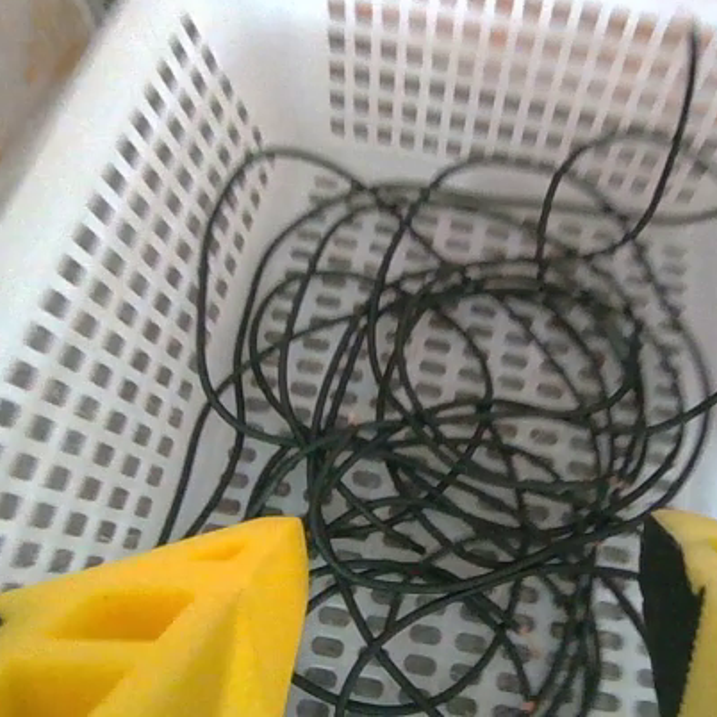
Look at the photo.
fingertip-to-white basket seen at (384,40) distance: 22.4 centimeters
